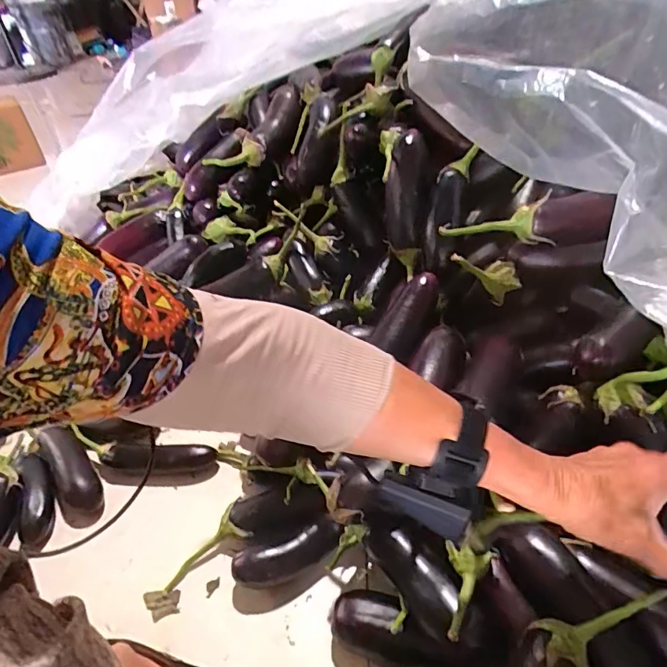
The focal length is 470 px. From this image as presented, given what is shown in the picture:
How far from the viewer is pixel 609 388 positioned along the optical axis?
487mm

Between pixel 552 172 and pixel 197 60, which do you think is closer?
pixel 552 172

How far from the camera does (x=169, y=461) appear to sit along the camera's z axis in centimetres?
68.8

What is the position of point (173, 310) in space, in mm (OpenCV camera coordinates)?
(-83, -12, 244)

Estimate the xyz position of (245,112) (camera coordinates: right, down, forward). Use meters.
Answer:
(-0.184, -0.461, 0.978)

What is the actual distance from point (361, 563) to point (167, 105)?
0.907 metres

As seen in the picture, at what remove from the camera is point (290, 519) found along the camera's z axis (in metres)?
0.588

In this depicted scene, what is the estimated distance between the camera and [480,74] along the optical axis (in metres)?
0.584

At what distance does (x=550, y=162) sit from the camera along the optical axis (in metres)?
0.592

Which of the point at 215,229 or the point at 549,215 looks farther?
the point at 215,229

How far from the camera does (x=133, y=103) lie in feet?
3.729

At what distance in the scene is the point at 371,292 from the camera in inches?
28.36

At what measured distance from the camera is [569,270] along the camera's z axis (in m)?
0.608

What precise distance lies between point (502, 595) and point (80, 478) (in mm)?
563

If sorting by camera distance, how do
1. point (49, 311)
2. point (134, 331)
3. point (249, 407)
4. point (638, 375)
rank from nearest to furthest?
1. point (49, 311)
2. point (134, 331)
3. point (249, 407)
4. point (638, 375)

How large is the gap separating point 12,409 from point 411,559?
0.408 metres

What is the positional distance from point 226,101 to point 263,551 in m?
0.905

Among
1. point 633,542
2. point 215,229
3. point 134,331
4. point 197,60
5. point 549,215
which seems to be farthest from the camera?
point 197,60

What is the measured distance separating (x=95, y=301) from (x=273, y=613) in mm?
482

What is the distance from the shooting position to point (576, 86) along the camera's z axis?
554mm

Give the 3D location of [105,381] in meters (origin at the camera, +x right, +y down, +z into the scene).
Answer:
(-0.108, 0.023, 0.223)

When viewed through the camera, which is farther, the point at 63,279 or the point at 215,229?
the point at 215,229

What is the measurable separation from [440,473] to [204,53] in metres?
1.152
